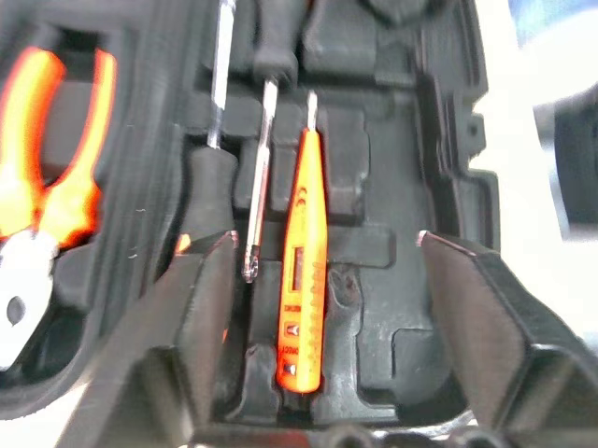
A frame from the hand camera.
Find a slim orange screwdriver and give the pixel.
(301, 257)
